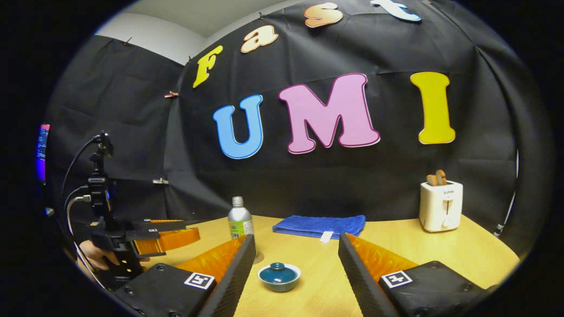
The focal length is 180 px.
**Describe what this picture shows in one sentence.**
A fisheye view from a gripper shows a wooden table with a bottle, a small teal dish, a blue cloth and a white toaster in front of a black curtain with colourful letters on it.

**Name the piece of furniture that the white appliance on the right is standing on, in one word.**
Table

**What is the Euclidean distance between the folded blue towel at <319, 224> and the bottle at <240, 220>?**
Going straight from the folded blue towel at <319, 224> to the bottle at <240, 220> covers 36 centimeters.

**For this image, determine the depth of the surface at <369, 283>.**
The distance between the lens and the surface at <369, 283> is 6 centimeters.

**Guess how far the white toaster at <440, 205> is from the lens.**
In camera coordinates, the white toaster at <440, 205> has a depth of 31 centimeters.

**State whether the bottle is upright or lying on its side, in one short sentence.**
The bottle is upright.

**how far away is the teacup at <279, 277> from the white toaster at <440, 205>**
distance from the white toaster at <440, 205> to the teacup at <279, 277> is roughly 45 centimeters

